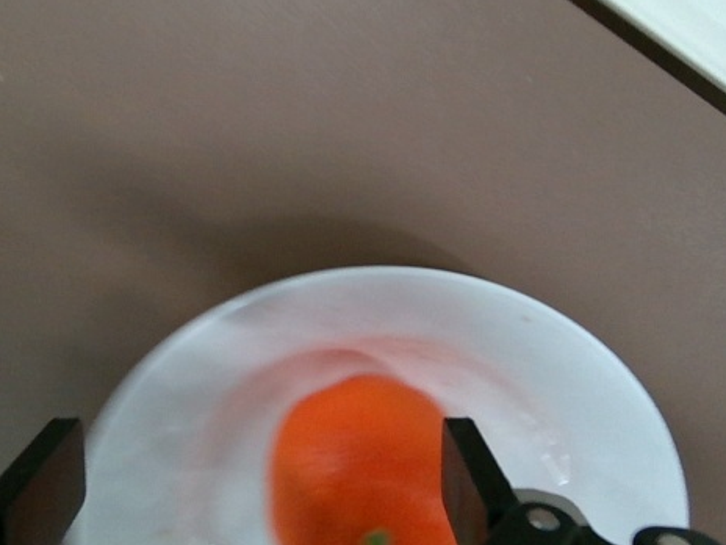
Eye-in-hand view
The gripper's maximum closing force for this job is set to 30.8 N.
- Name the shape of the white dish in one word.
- Round
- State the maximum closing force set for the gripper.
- 30.8 N
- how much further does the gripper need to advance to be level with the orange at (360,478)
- 2.5 centimeters
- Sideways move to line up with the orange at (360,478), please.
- right: 2.9 centimeters
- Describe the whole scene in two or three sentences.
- A bright orange fruit with a small green stem spot sits on a white plate on a plain brownish surface. The dark jaws of a gripper reach in from the bottom of the view, on either side of the fruit. A soft shadow falls on the surface beyond the plate, and a pale object with a dark edge shows in the top right corner.
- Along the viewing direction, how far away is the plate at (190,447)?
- 22.3 centimeters
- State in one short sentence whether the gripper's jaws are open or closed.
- The gripper's jaws are open.
